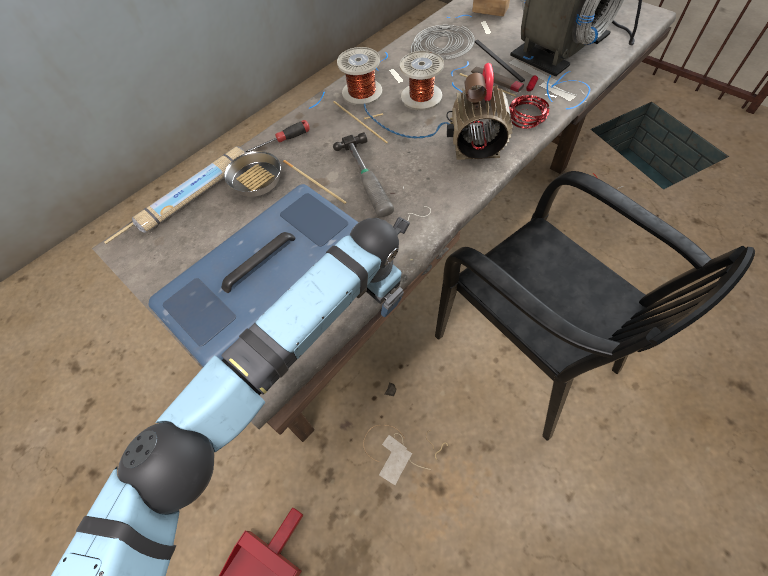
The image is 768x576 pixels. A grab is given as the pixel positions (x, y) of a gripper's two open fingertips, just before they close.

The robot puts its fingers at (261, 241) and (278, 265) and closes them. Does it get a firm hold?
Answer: Yes

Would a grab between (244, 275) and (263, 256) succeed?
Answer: No

